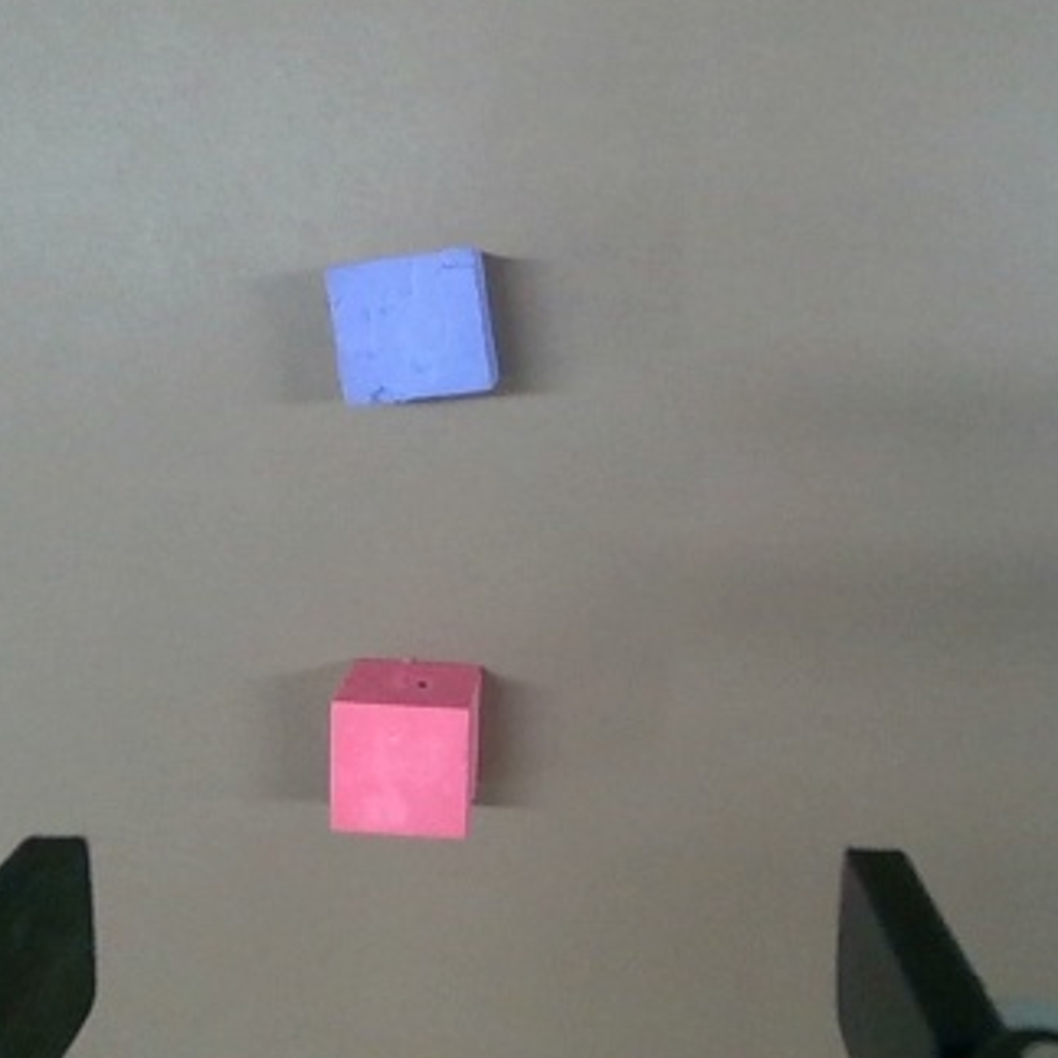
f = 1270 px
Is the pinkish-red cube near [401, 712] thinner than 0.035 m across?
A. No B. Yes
A
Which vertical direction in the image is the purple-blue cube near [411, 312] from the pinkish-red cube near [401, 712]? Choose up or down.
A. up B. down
A
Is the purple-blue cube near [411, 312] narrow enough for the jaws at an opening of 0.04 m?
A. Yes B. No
B
